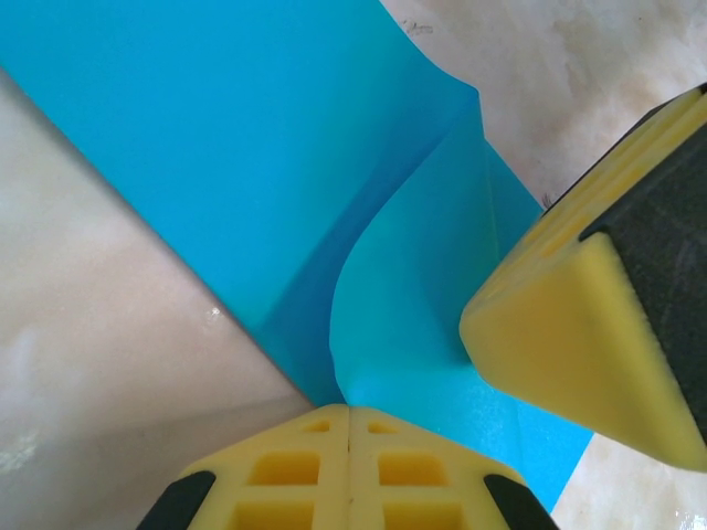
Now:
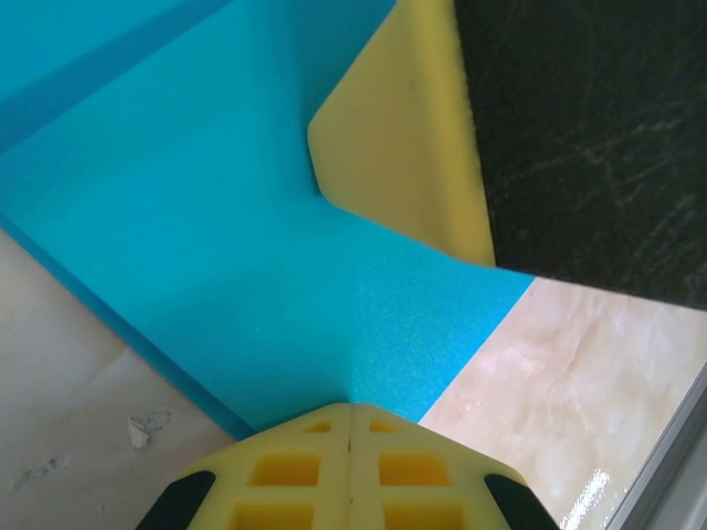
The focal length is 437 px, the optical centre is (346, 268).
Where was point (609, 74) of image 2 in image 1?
out of view
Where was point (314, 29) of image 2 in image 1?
[459, 165]
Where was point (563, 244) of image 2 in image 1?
out of view
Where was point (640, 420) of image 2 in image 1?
out of view
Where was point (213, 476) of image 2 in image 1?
on the gripper
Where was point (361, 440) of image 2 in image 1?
on the gripper
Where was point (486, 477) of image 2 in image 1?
on the gripper
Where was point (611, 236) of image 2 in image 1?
out of view
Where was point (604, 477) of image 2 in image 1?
out of view
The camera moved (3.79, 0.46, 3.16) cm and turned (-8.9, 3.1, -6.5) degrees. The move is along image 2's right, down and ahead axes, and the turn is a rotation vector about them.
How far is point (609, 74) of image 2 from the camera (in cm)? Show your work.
Match in image 1: out of view, so can't triangulate
Depth ≈ 3.8 cm
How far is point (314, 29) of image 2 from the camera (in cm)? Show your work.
Match in image 1: (459, 165)
Lens distortion: small
Without the rotation = (459, 165) rotated by (8.9, -3.1, 6.5) degrees = (454, 105)
Shift in x = 454 - 314 = 140 px
Pixels from centre = 454 - 346 = 108 px
Depth = (focal length × move right - pixels from centre × move ahead) / shift = (437 × 3.79 - 108 × 3.16) / 140 = (1656.23 - 341.28) / 140 = 1314.95 / 140 = 9.4 cm
